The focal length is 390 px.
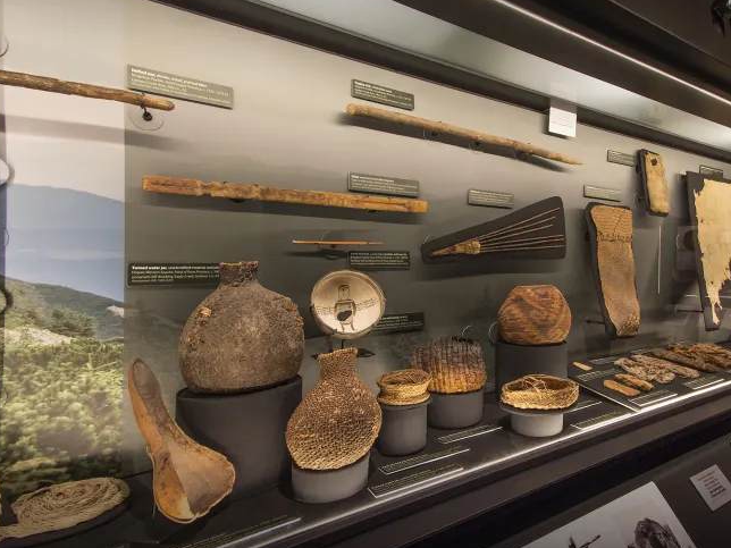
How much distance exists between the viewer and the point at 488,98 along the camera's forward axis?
5.46 feet

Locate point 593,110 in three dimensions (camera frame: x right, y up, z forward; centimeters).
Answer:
(122, 86, 185)

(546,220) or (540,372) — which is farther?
(546,220)

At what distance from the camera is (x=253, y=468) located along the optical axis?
963mm

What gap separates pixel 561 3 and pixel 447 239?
0.86 m

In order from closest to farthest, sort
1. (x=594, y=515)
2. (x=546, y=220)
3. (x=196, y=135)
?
(x=594, y=515), (x=196, y=135), (x=546, y=220)

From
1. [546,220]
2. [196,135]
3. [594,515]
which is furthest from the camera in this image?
[546,220]

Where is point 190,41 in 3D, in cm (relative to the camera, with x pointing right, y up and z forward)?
(-48, 69, 127)

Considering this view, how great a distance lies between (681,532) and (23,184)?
1.93 metres

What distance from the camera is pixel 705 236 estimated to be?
6.75 feet

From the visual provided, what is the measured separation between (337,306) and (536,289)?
0.75m

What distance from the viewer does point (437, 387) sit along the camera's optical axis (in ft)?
4.02

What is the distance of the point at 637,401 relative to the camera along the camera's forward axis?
1297 mm

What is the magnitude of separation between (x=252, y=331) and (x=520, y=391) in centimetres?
78

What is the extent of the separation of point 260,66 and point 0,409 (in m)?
1.13

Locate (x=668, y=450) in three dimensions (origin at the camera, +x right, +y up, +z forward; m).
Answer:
(1.08, -0.63, 1.23)

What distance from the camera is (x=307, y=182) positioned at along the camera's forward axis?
54.3 inches

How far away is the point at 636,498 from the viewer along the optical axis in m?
0.97

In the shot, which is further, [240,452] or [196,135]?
[196,135]

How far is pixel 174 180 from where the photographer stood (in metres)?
1.19

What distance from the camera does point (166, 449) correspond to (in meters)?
0.87

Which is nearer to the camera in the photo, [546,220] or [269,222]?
[269,222]

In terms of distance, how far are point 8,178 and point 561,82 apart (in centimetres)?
184
